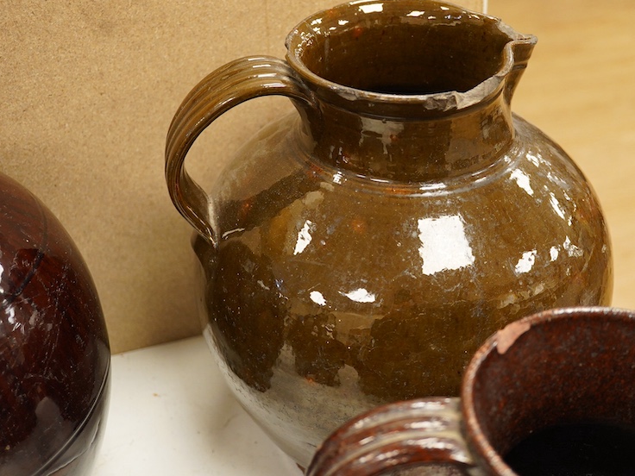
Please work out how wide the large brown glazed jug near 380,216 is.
11.8 inches

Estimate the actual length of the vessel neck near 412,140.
5.1 inches

